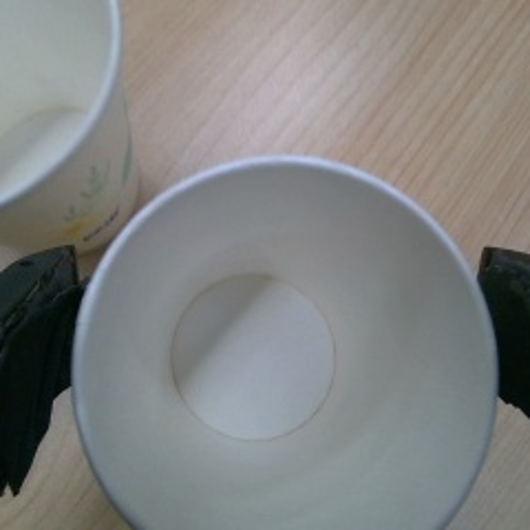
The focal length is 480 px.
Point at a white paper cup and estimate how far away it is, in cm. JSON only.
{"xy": [283, 385], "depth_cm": 15.5}
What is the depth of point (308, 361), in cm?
15.6
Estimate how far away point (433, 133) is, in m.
0.171
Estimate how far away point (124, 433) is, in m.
0.083
